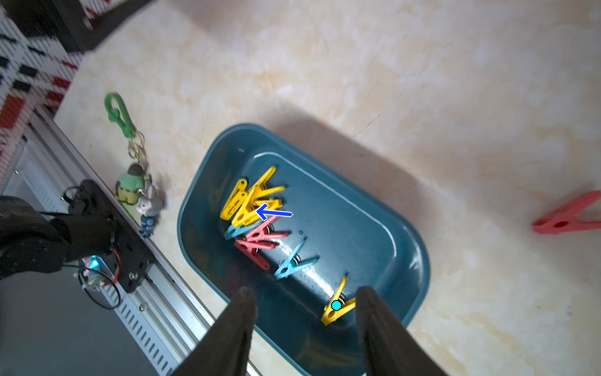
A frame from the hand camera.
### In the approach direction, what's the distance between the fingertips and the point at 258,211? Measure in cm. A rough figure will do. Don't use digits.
Sixteen centimetres

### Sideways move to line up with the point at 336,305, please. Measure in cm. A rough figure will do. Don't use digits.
Right: four centimetres

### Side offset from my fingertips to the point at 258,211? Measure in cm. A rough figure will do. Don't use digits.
Left: six centimetres

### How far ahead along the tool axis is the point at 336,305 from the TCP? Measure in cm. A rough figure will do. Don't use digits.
Ten centimetres

